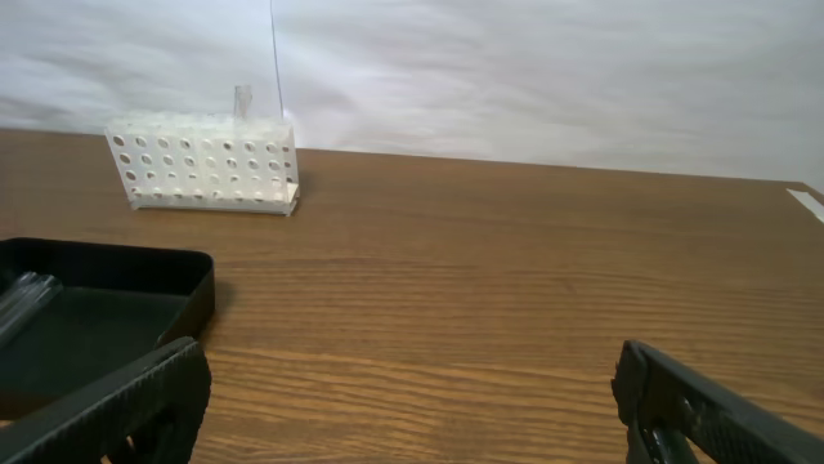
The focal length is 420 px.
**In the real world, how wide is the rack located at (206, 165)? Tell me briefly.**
10.1 centimetres

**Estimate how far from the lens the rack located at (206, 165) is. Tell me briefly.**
Roughly 44.7 centimetres.

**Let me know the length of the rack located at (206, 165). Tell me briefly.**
About 19.2 centimetres, I think.

